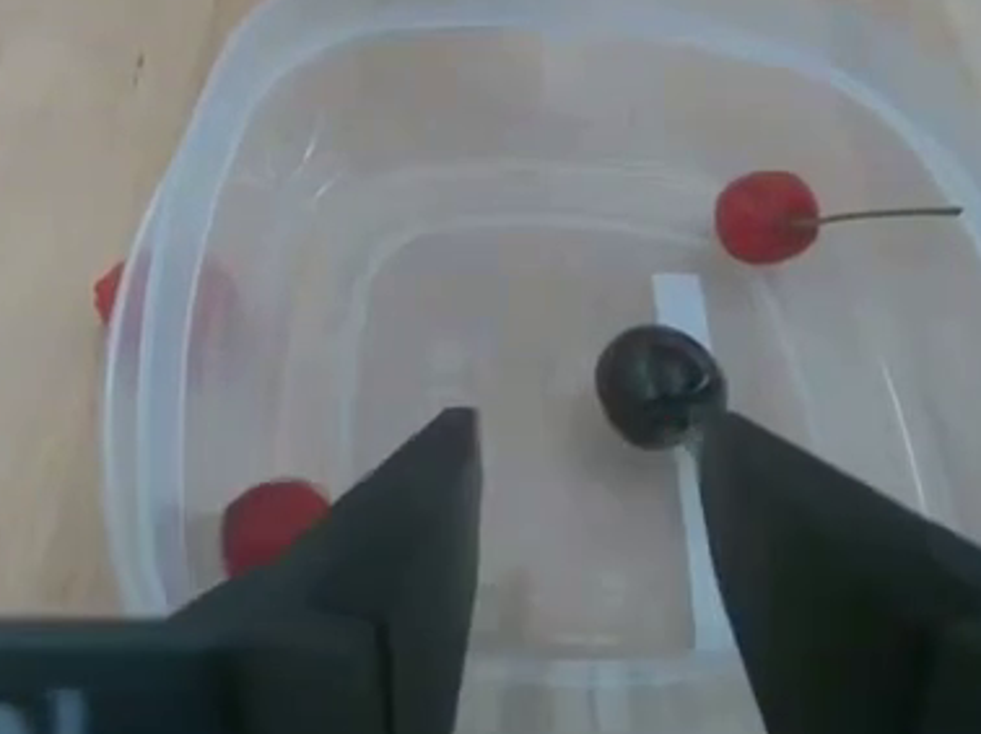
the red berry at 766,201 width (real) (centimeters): 2.4
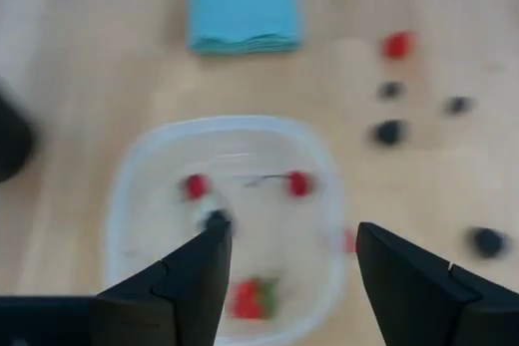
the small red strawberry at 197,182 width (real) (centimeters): 2.0
